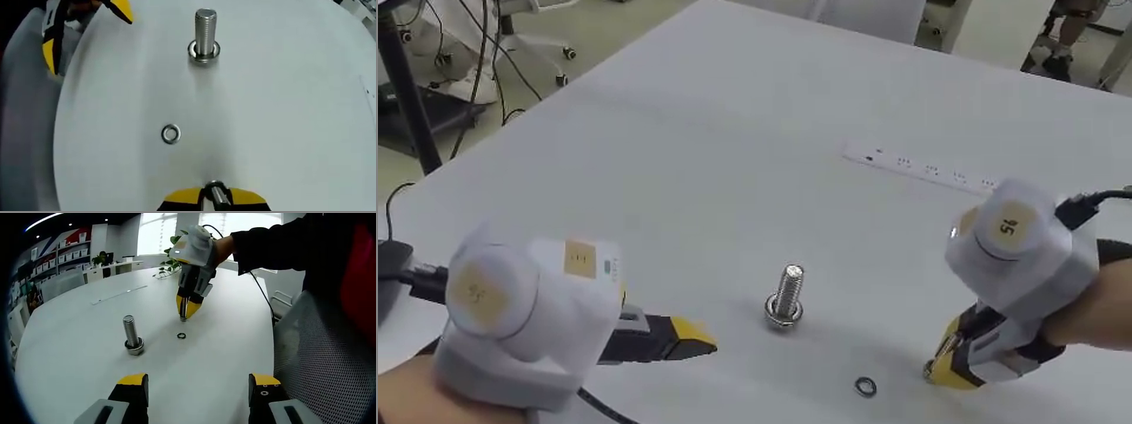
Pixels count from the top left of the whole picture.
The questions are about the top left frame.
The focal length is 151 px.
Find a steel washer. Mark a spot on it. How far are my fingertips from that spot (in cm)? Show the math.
Where the fingertips would meet: pixel (213, 192), depth ~ 12.5 cm
Steel washer: pixel (169, 134), depth ~ 14.4 cm
Ahead = object depth - fingertip depth = 14.4 - 12.5 = 1.9 cm
Right of the fingertips ~ -4.2 cm
Down from the fingertips ~ -5.1 cm
Distance = sqrt(ahead**2 + right**2 + down**2) = sqrt(1.9**2 + (-4.2)**2 + (-5.1)**2) = 6.9 cm
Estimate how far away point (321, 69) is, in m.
0.18
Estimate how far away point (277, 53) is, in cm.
18.0
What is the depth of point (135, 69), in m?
0.16
